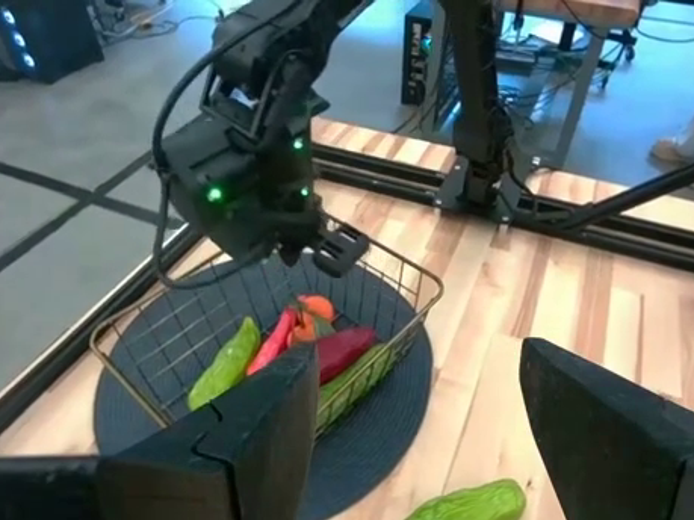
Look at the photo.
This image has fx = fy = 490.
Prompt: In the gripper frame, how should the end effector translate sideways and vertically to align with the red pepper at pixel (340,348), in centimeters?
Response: left by 4.7 cm and down by 20.0 cm

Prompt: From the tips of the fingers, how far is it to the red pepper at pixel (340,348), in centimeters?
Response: around 43.3 cm

